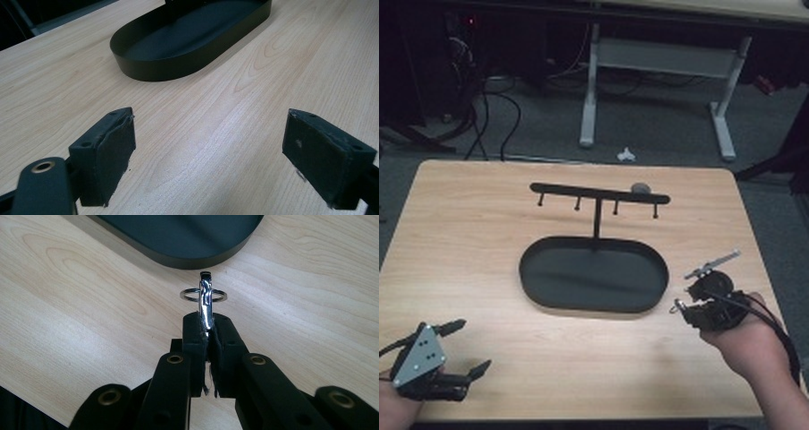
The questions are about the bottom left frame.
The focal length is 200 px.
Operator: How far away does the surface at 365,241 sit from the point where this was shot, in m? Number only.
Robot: 0.20
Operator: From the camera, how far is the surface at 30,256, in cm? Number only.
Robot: 20
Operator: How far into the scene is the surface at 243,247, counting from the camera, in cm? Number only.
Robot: 20
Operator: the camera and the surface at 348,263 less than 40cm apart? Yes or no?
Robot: Yes
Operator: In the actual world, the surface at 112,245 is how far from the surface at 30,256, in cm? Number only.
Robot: 9
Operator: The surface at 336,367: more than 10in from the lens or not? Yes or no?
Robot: No
